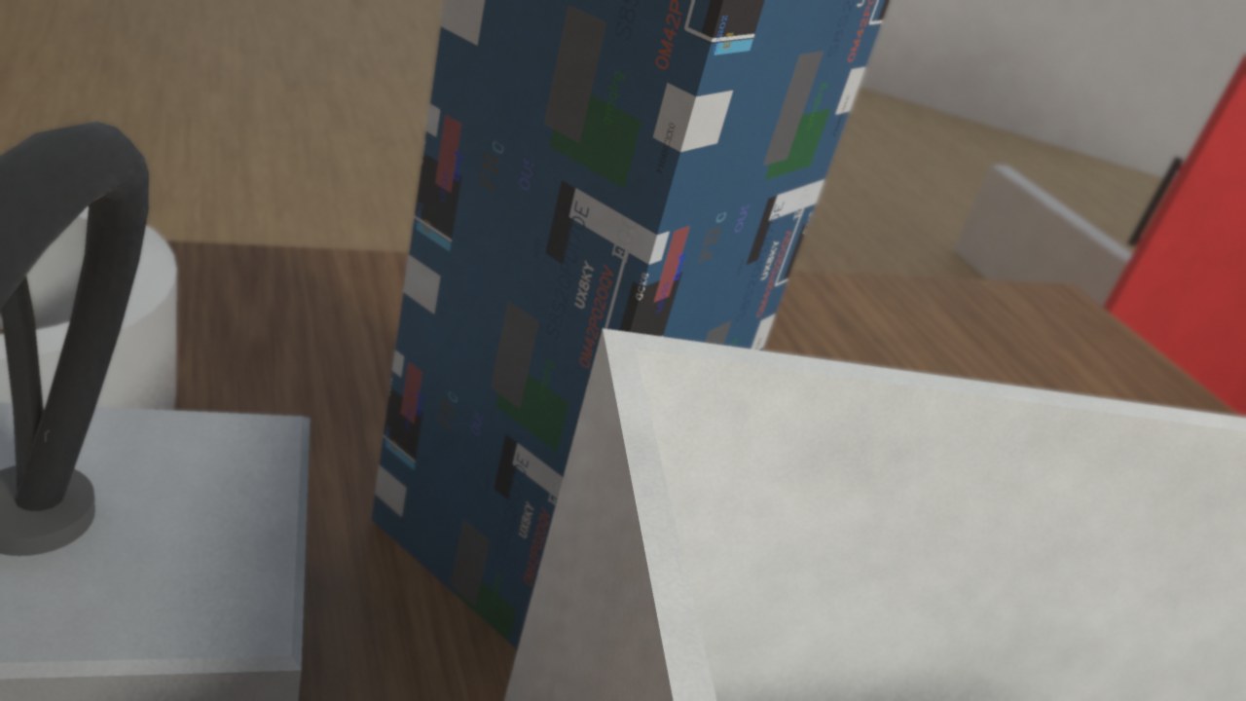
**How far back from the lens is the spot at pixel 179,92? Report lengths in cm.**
202

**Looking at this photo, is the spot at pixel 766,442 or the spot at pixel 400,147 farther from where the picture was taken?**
spot at pixel 400,147

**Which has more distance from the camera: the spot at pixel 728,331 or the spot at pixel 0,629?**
spot at pixel 728,331

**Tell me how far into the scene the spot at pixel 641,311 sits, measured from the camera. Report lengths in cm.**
22

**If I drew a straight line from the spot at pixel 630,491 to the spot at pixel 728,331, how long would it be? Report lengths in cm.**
11

